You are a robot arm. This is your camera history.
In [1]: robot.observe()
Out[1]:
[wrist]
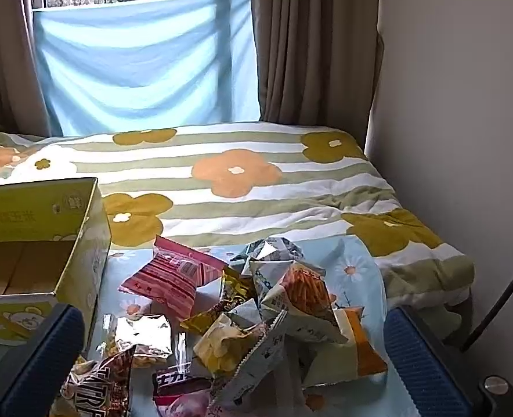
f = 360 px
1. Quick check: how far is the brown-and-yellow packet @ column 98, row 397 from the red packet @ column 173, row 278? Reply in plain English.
Taking depth into account, the brown-and-yellow packet @ column 98, row 397 and the red packet @ column 173, row 278 are 7.8 in apart.
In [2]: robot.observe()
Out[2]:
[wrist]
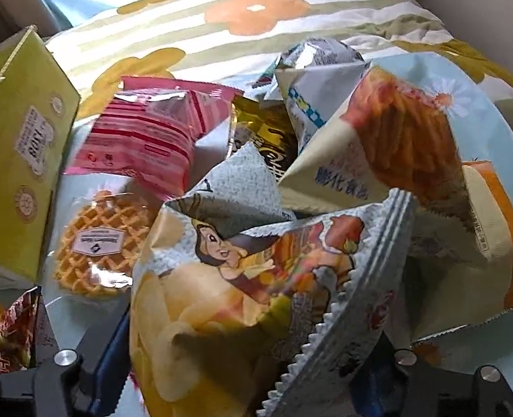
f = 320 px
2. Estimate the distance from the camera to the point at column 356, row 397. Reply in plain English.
The point at column 356, row 397 appears at a camera distance of 3.2 in.
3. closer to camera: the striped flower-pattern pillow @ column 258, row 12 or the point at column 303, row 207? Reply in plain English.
Depth-wise, of the striped flower-pattern pillow @ column 258, row 12 and the point at column 303, row 207, the nearer is the point at column 303, row 207.
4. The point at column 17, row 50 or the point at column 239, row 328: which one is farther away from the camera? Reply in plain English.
Between the point at column 17, row 50 and the point at column 239, row 328, the greater distance from the camera belongs to the point at column 17, row 50.
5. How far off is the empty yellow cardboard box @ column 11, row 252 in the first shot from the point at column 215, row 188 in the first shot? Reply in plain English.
The real-world distance between the point at column 215, row 188 in the first shot and the empty yellow cardboard box @ column 11, row 252 in the first shot is approximately 28.0 in.
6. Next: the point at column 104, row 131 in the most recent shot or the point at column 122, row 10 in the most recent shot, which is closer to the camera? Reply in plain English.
Between the point at column 104, row 131 in the most recent shot and the point at column 122, row 10 in the most recent shot, the one closer to the camera is the point at column 104, row 131 in the most recent shot.
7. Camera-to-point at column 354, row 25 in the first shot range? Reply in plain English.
The depth of the point at column 354, row 25 in the first shot is 59.1 in.
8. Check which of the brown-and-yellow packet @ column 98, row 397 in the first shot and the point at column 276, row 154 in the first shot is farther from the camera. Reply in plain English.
When the brown-and-yellow packet @ column 98, row 397 in the first shot and the point at column 276, row 154 in the first shot are compared by camera distance, the farther is the point at column 276, row 154 in the first shot.
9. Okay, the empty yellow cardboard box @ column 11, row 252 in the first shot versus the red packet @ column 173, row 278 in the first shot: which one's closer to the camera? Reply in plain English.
Looking at the empty yellow cardboard box @ column 11, row 252 in the first shot and the red packet @ column 173, row 278 in the first shot, the camera sits closer to the red packet.
